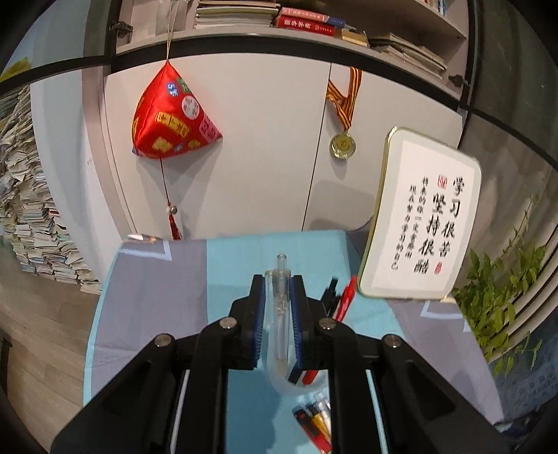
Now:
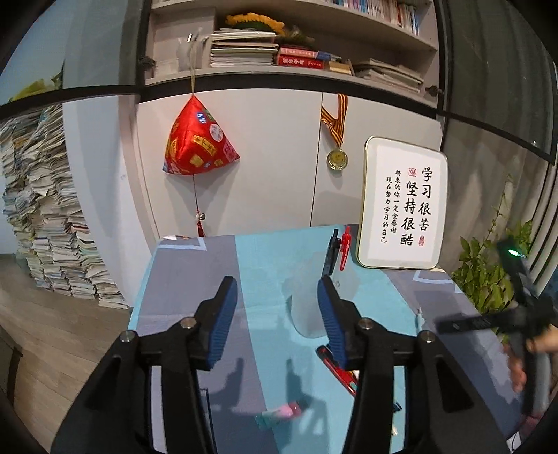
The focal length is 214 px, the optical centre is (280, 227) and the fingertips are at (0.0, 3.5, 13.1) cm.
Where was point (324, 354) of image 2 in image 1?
[303, 420]
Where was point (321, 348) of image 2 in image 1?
[300, 413]
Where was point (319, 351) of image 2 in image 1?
[297, 415]
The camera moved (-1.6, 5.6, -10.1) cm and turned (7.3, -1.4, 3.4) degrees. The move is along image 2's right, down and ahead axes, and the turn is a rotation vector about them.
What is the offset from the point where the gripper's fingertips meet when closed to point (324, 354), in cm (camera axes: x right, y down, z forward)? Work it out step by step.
In image 1: (303, 420)
Lens distortion: too large to triangulate
Depth ≈ 22.3 cm
Right of the camera ≈ 5.4 cm
Down from the camera ≈ 15.3 cm
From the fingertips = (right, down, depth) - fingertips = (5.4, 15.3, 22.3) - (0.0, 3.5, 13.1) = (5.4, 11.8, 9.2) cm
Between the fingers? no
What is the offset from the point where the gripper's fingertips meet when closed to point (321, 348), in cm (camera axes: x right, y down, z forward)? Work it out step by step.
In image 1: (300, 413)
Lens distortion: too large to triangulate
Depth ≈ 23.0 cm
Right of the camera ≈ 5.1 cm
Down from the camera ≈ 14.8 cm
From the fingertips = (right, down, depth) - fingertips = (5.1, 14.8, 23.0) - (0.0, 3.5, 13.1) = (5.1, 11.3, 9.9) cm
Between the fingers? no
